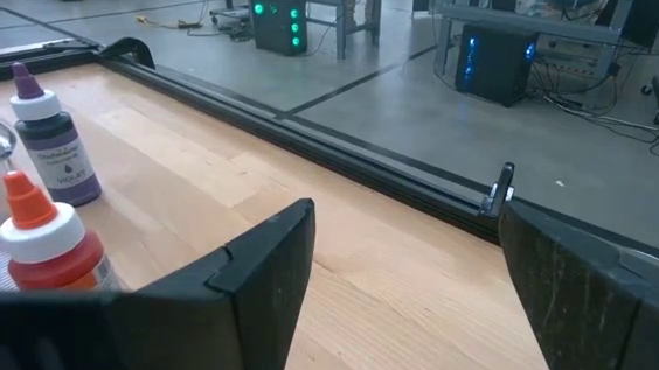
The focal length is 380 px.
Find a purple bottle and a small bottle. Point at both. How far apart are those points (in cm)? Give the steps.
Purple bottle: pixel (48, 133), depth ≈ 28.9 cm
Small bottle: pixel (55, 250), depth ≈ 16.9 cm
Gap in the image plane ≈ 12.4 cm
Depth gap = 28.9 − 16.9 = 12.0 cm
Distance = √(gap in the image plane² + depth gap²) = √(12.4² + 12.0²) = 17.3 cm
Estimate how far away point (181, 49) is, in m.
3.467
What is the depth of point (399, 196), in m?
0.342
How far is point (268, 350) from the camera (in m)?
0.073
